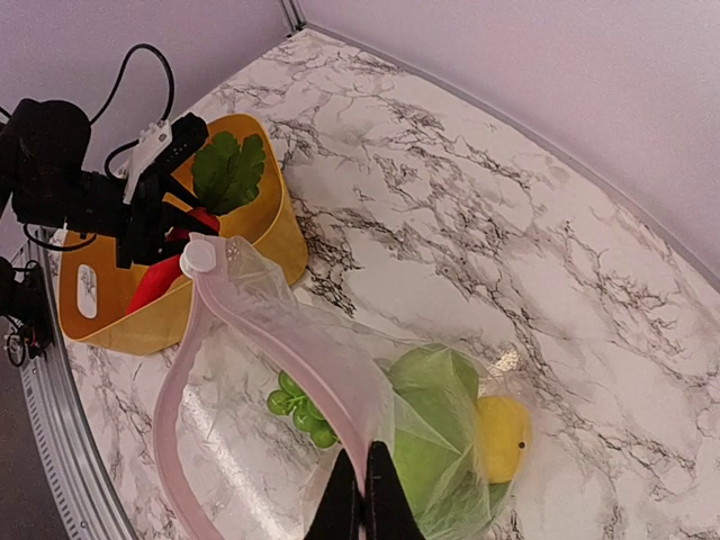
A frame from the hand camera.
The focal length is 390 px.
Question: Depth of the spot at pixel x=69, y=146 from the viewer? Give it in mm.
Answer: 216 millimetres.

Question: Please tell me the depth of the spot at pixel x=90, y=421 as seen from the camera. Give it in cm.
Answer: 42.5 centimetres.

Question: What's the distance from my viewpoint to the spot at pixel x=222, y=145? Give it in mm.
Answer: 363 millimetres.

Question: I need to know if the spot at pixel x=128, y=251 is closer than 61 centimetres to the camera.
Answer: Yes.

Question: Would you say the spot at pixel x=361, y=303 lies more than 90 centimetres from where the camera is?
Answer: No.

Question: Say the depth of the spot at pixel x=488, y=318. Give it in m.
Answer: 0.369 metres.

